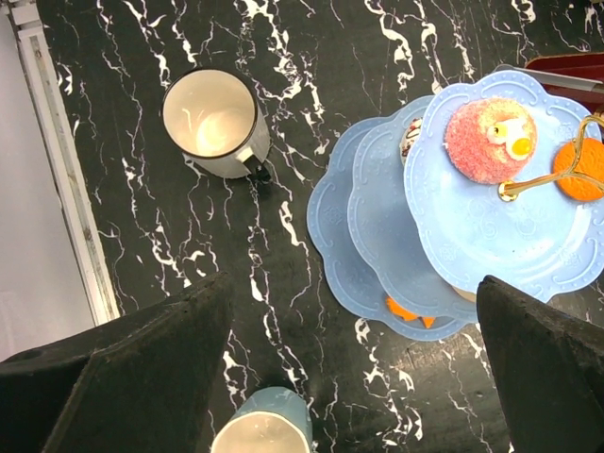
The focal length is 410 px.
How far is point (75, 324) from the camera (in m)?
0.451
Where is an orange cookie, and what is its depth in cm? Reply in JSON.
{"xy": [596, 164], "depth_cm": 27.1}
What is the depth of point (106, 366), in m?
0.074
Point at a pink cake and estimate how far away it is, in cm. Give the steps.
Pixel: (492, 132)
Endpoints: (444, 141), (535, 141)
Size in pixels = 535 - 444 = 91 px
True size ≈ 5.3 cm
Distance = focal length × true size / size in pixels = 410 × 5.3 / 91 = 23.9 cm
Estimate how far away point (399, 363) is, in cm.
45.8
